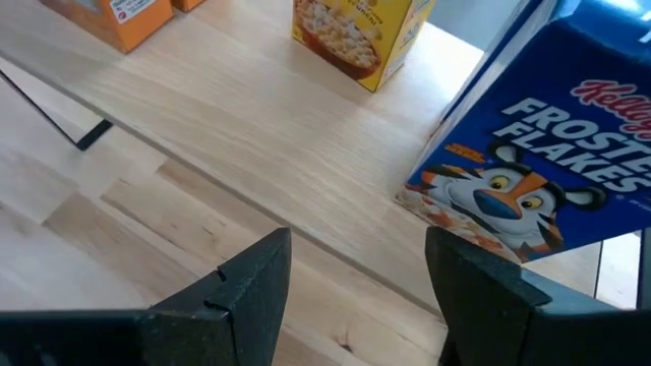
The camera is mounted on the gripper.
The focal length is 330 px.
**Question:** Looking at this photo, would you say the point at 477,324 is nearer to the camera than the point at 145,41? True or false?
**Answer:** true

**Question:** What is the distance between the camera and the point at 126,157? Answer in a sentence.
**Answer:** In this image, the depth of the point at 126,157 is roughly 0.326 m.

**Question:** Say the depth of the point at 579,48. Answer in a sentence.
**Answer:** The distance between the lens and the point at 579,48 is 0.081 m.

**Question:** The point at 302,161 — depth? Tell me briefly.
**Answer:** The depth at the point at 302,161 is 0.189 m.

**Question:** Give me the depth of the point at 112,227. Answer in a sentence.
**Answer:** The distance from the camera to the point at 112,227 comes out to 0.296 m.

**Question:** Determine the distance from the point at 126,157 to the point at 579,48. Answer in a sentence.
**Answer:** From the point at 126,157 to the point at 579,48 it is 0.361 m.

**Question:** does the point at 627,138 exceed 0.04 m in distance from the camera
True or false?
**Answer:** true

**Question:** Estimate the real-world distance between the point at 302,161 and the point at 112,227. Answer in a sentence.
**Answer:** Going straight from the point at 302,161 to the point at 112,227 covers 0.218 m.

